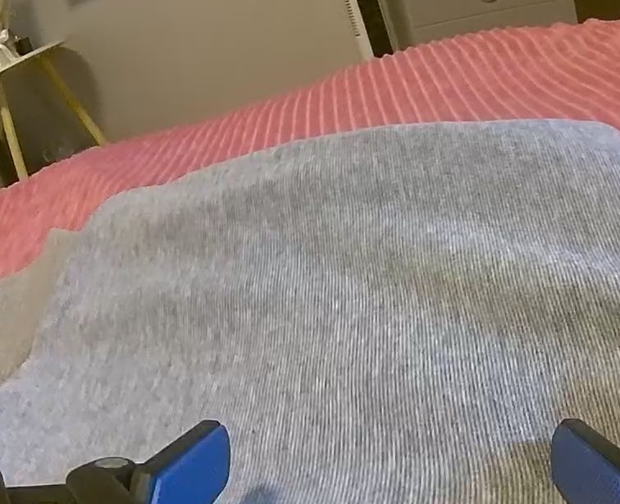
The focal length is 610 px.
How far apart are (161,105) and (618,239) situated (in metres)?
2.14

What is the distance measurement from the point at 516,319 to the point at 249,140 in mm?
383

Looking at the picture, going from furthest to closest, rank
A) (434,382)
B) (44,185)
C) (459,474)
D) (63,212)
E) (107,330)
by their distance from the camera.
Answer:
(44,185) → (63,212) → (107,330) → (434,382) → (459,474)

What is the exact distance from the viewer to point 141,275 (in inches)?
10.49

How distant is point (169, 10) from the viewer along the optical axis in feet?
6.51

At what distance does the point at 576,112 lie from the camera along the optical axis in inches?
14.53

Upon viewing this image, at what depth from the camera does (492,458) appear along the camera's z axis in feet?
0.47

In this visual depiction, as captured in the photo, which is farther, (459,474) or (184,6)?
(184,6)

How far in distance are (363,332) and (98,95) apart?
2221 millimetres

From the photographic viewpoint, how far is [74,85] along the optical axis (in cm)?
215.6

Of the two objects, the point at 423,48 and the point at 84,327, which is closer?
the point at 84,327

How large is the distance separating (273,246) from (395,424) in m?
0.10

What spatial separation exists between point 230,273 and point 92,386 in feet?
0.24

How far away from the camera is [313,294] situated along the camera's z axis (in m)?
0.21

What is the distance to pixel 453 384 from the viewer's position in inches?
6.57

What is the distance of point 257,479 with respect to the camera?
16.7 centimetres

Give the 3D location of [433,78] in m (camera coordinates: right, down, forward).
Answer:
(0.106, -0.155, 0.517)

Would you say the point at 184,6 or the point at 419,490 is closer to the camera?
the point at 419,490

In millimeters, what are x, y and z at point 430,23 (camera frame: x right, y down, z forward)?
(287, -575, 1431)

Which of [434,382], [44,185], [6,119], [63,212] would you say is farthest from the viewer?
[6,119]

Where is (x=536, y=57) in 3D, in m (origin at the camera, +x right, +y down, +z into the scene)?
(0.195, -0.174, 0.493)

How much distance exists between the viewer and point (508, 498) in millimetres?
132
